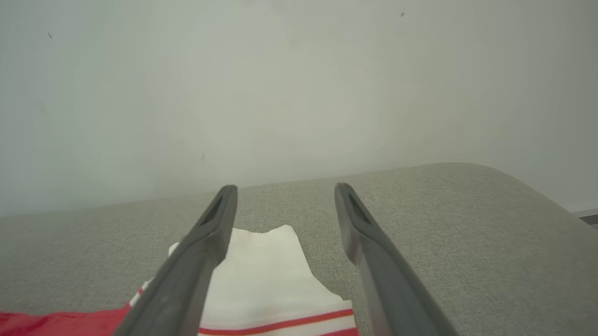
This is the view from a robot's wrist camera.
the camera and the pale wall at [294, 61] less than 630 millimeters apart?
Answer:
yes
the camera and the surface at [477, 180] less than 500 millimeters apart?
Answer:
yes
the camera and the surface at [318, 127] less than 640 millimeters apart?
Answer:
yes
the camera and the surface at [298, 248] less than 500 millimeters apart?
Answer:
yes
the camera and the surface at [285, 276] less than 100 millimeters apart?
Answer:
no
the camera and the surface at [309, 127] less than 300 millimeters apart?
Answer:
no
